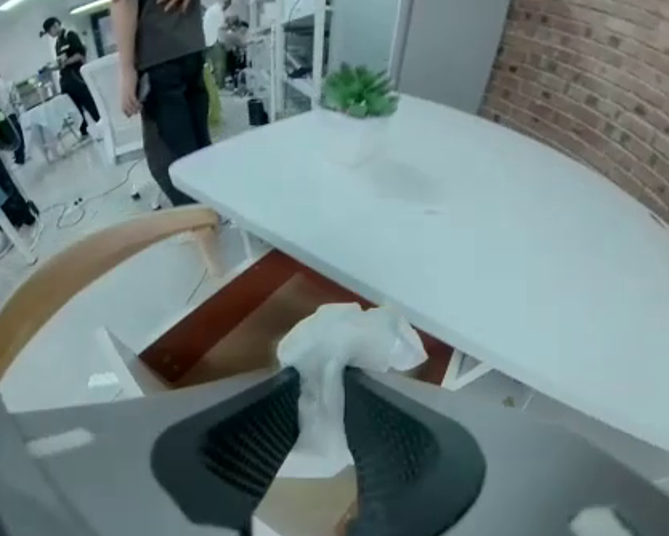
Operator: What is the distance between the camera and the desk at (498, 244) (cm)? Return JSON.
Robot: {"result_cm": 15}
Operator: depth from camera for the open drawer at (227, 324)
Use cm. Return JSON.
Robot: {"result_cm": 33}
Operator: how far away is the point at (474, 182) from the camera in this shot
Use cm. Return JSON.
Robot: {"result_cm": 21}
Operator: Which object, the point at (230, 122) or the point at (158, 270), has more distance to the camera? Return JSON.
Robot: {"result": "point at (230, 122)"}
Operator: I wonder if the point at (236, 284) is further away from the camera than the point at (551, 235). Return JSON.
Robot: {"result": true}
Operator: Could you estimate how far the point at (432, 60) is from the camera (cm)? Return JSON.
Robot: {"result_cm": 60}
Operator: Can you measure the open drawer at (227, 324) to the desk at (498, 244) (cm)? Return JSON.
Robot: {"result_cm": 34}
